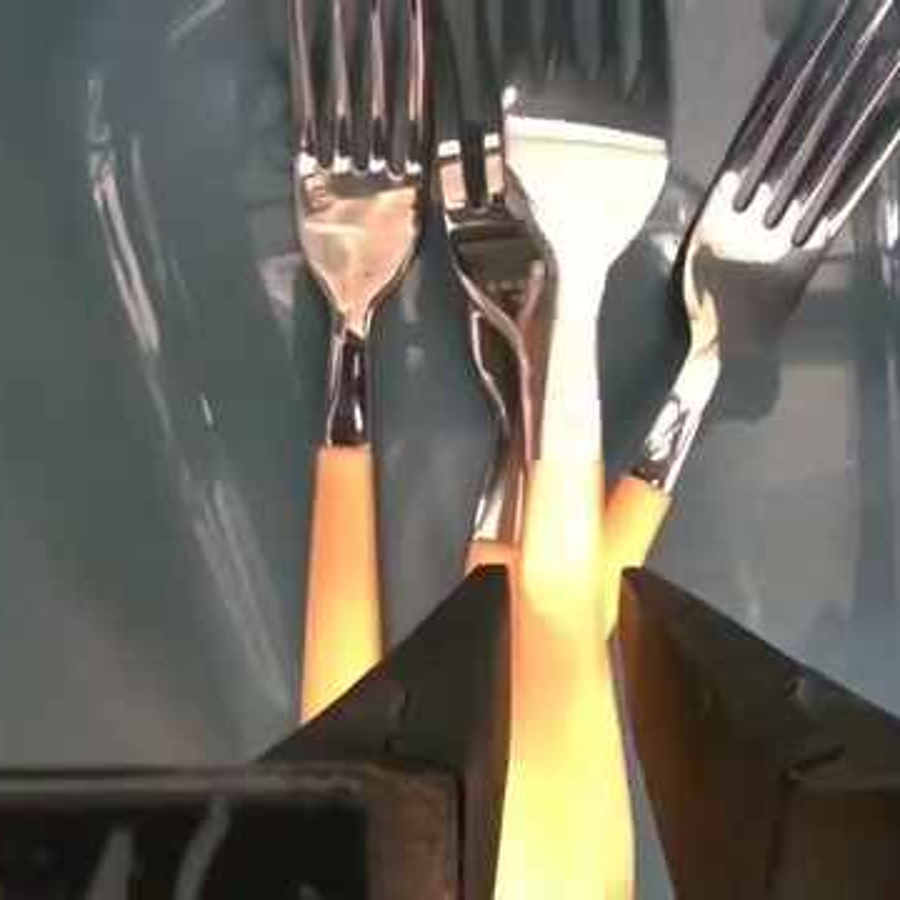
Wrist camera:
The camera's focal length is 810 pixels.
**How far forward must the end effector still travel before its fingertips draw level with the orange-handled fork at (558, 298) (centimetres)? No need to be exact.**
2 centimetres

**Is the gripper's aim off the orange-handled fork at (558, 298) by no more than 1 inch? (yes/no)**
no

